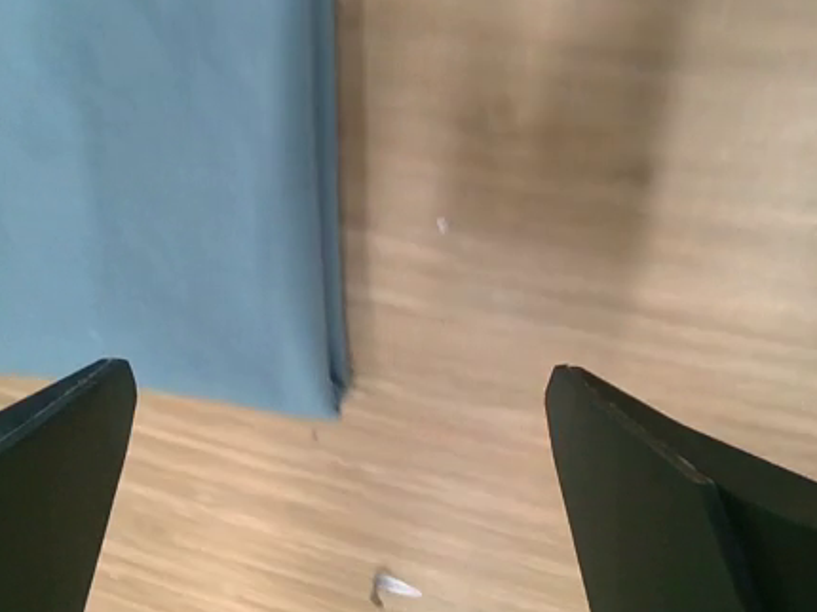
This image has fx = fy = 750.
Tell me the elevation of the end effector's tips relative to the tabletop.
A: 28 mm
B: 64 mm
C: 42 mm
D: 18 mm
B
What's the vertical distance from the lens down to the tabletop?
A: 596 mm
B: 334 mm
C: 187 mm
C
